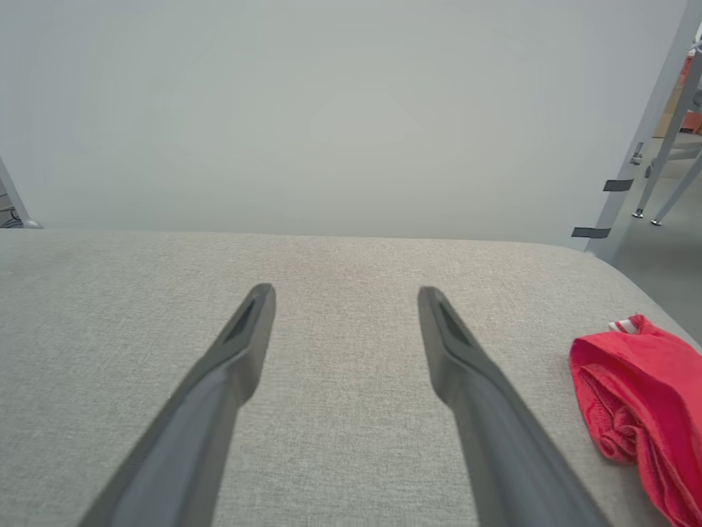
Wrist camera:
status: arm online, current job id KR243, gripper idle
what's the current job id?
the current job id is KR243.
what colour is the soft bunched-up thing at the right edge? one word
red
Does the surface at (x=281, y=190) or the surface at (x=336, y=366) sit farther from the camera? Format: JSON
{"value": "surface at (x=281, y=190)"}
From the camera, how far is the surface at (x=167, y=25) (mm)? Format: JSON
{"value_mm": 536}
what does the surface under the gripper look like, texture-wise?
light, speckled, fabric-like weave
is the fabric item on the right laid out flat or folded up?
it's folded up into a bundle.
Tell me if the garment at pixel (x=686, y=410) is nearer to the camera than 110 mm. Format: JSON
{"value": false}
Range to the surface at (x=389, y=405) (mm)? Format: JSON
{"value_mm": 261}
